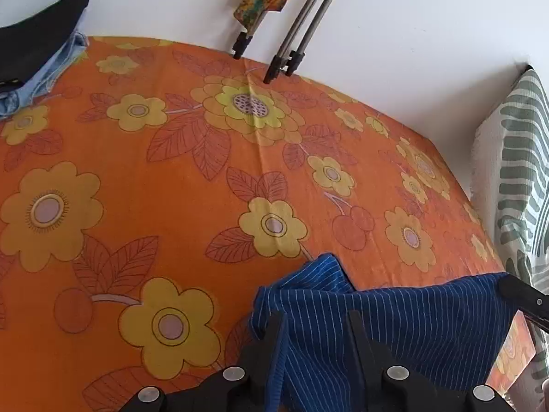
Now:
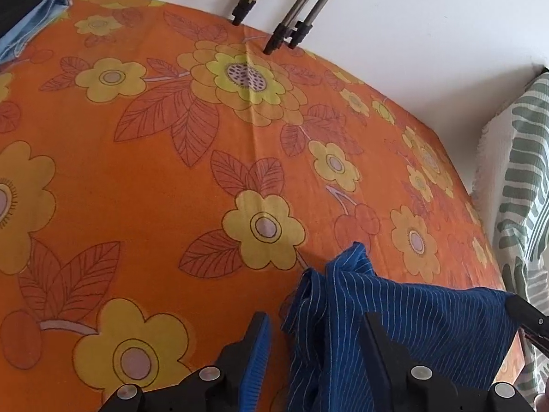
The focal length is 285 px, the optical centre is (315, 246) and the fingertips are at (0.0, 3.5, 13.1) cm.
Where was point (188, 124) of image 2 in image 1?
[206, 147]
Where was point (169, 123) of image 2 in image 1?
[190, 147]
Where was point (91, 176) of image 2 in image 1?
[131, 188]
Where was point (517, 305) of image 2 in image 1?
[512, 286]
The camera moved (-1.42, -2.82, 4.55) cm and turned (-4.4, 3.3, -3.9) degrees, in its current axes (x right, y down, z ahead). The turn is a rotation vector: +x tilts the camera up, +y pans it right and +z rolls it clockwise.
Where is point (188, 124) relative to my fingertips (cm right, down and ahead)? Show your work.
Same point in image 1: (206, 147)
Lens distortion: too large to triangulate
Depth by eye ≈ 20.7 cm
Right of the camera ≈ -10.7 cm
Down from the camera ≈ -10.2 cm
From the fingertips = (right, down, depth) − fingertips = (-10.7, -10.2, 20.7) − (0.0, 3.5, 13.1) = (-10.7, -13.7, 7.6) cm
Between the fingers? no
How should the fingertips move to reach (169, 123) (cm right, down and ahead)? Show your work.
Same point in image 1: (190, 147)
Lens distortion: too large to triangulate
Depth by eye ≈ 19.6 cm
Right of the camera ≈ -12.0 cm
Down from the camera ≈ -10.1 cm
From the fingertips = (right, down, depth) − fingertips = (-12.0, -10.1, 19.6) − (0.0, 3.5, 13.1) = (-12.0, -13.6, 6.5) cm
Between the fingers? no
